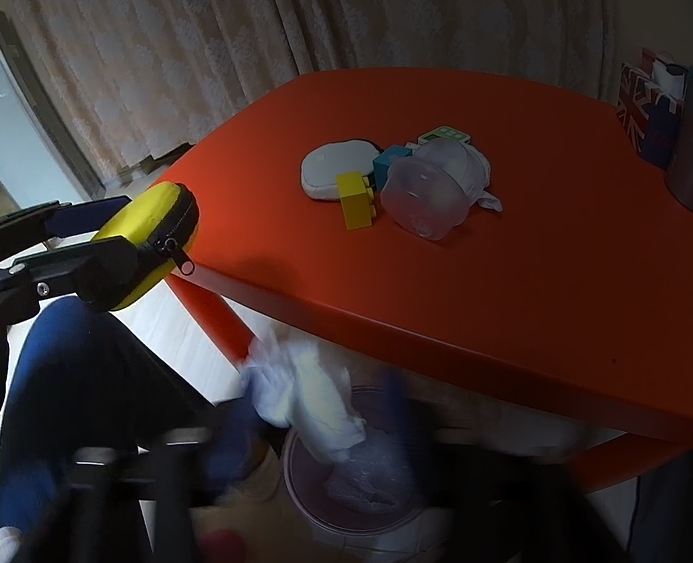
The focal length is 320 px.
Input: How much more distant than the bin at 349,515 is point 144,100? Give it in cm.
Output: Roughly 76.1 cm farther from the camera.
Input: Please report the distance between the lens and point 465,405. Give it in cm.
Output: The camera is 57.8 cm from point 465,405.
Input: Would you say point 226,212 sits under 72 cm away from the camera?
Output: yep
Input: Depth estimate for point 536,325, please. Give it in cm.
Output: Looks like 16.3 cm.
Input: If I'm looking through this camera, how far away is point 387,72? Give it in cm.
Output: It's about 49.4 cm away.
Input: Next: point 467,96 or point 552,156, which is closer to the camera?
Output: Should be point 552,156.
